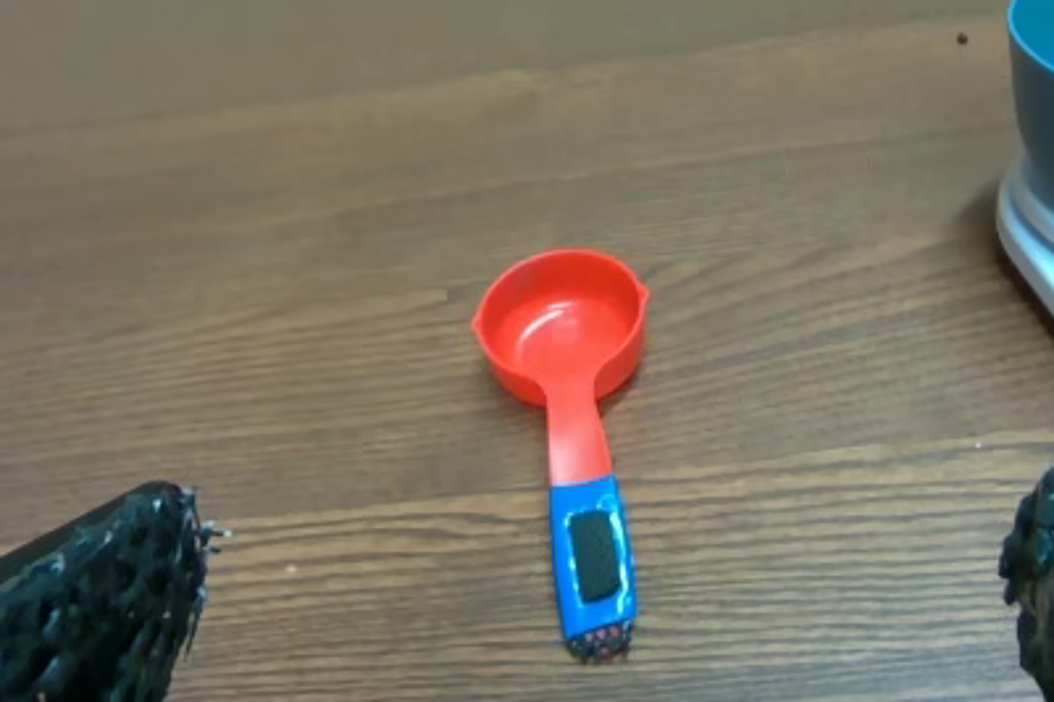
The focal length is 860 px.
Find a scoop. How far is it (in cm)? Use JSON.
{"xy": [558, 319], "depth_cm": 34.0}
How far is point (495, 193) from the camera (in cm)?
45.9
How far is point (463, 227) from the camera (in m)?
0.435
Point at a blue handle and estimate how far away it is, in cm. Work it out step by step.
Location: (590, 514)
Opposite edges: (583, 485), (605, 652)
Apparent span = √((605 − 583)² + (652 − 485)²) = 168 px
Physical span ≈ 4.8 cm
Distance = focal length × physical span / apparent span = 860 × 4.8 / 168 = 24.6 cm
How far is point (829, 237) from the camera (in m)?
0.389
